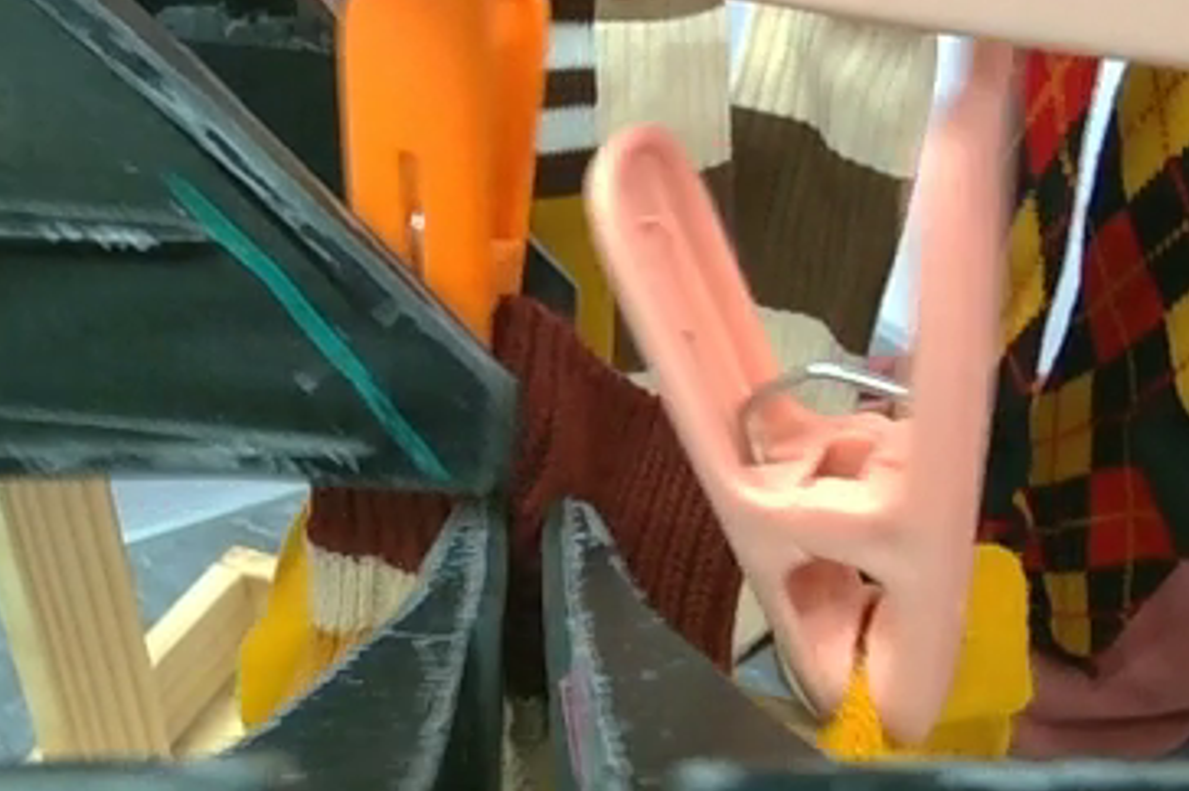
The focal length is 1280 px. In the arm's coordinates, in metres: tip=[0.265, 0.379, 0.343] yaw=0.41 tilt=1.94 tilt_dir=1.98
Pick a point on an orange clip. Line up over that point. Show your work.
Orange clip: at (442, 31)
Going straight down, the gripper lands at: (532, 538)
Error right in the image: about -0.008 m
Error up in the image: about 0.001 m
Image right, in the arm's axes = (cos(yaw), sin(yaw)) = (cos(0.41), sin(0.41)) = (0.917, 0.399)
Image up, in the arm's axes = (-sin(yaw), cos(yaw)) = (-0.399, 0.917)
Move = error right * image right + error up * image up = -0.008 * (0.917, 0.399) + 0.001 * (-0.399, 0.917) = (-0.008, -0.002) m
New position = tip + move = (0.265, 0.379) + (-0.008, -0.002) = (0.257, 0.377) m
Distance to move = sqrt((-0.008)^2 + (-0.002)^2) = 0.008 m
Already lined up (within 0.02 m)? 0.008 < 0.02, so yes
